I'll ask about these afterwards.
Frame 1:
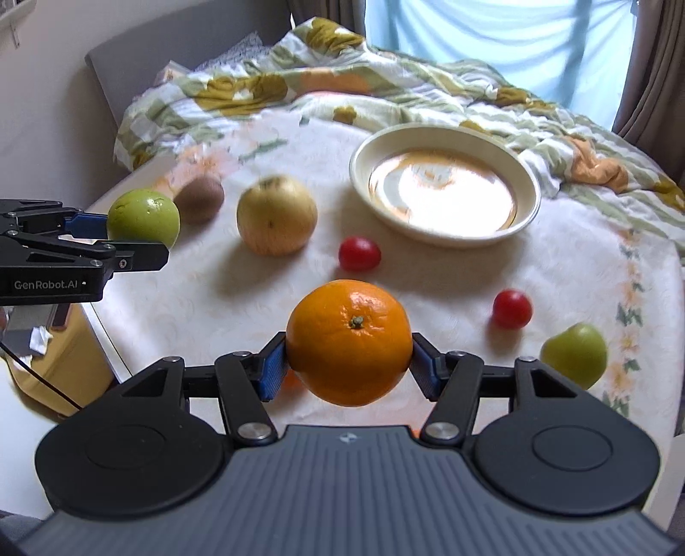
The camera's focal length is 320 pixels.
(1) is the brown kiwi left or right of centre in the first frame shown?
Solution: left
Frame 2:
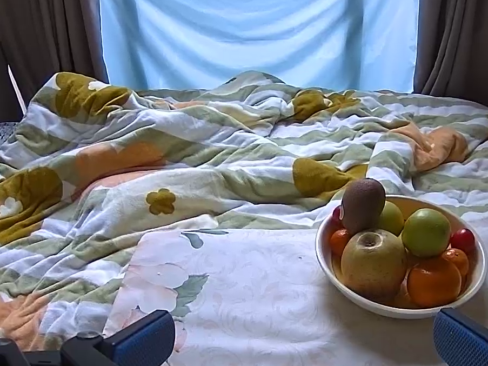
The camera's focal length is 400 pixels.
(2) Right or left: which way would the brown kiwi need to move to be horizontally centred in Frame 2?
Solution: left
